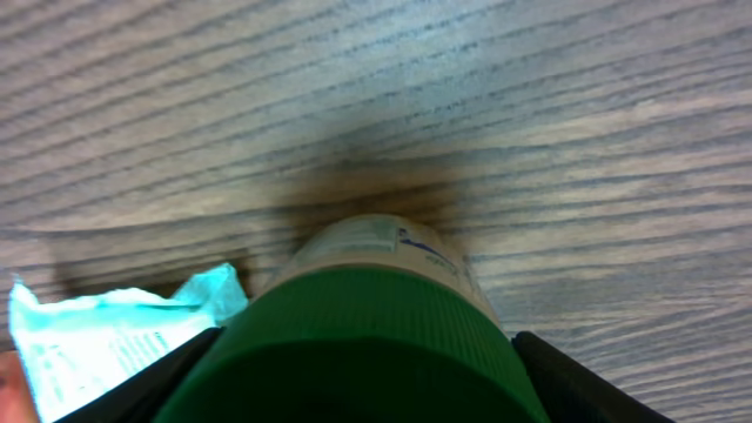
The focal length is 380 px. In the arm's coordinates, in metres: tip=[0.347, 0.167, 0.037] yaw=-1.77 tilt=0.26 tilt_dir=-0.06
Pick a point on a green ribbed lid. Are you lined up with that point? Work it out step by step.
Green ribbed lid: pixel (361, 346)
Spot straight below the gripper: (377, 289)
Gap right in the picture ≈ 0.000 m
Gap up in the picture ≈ 0.021 m (as if seen from straight overhead; perspective puts the point's pixel below the landing spot)
Picture right, in the arm's axes = (cos(yaw), sin(yaw)) = (cos(-1.77), sin(-1.77)) = (-0.198, -0.980)
Picture up, in the arm's axes = (-sin(yaw), cos(yaw)) = (0.980, -0.198)
Move = gap right × picture right + gap up × picture up = 0.000 × (-0.198, -0.980) + 0.021 × (0.980, -0.198) = (0.021, -0.004) m
Goal = tip + move = (0.347, 0.167) + (0.021, -0.004) = (0.368, 0.163) m
Distance to move = √(0.021² + (-0.004)²) = 0.021 m
Lined up (within 0.02 m)? 0.021 ≥ 0.02, so no
